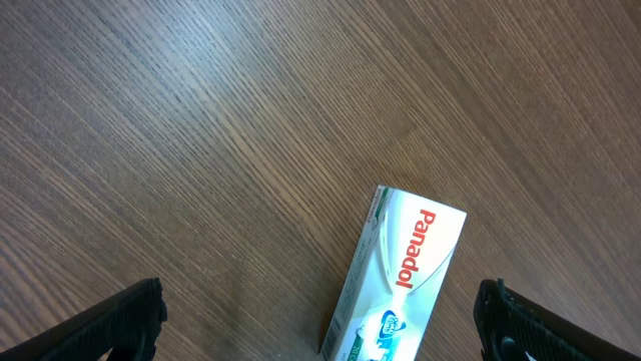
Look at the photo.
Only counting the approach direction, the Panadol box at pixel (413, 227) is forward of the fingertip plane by 8.8 centimetres.
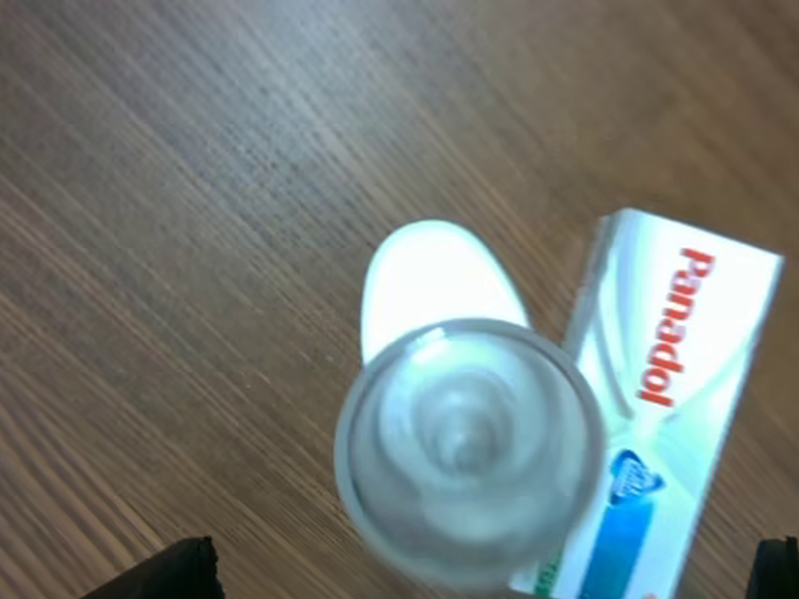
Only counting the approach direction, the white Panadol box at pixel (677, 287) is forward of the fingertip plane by 10.6 centimetres.
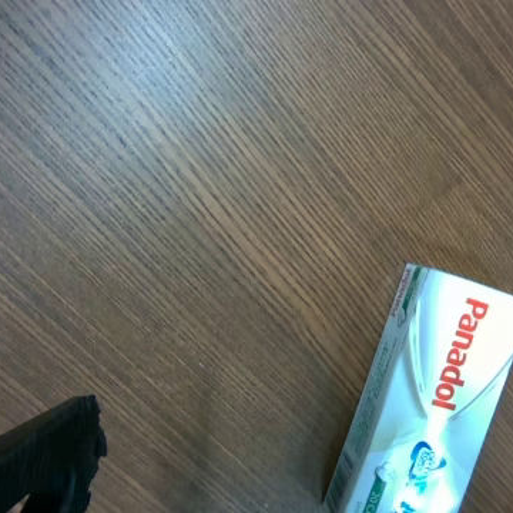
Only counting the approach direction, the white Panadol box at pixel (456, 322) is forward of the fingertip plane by 8.8 centimetres.
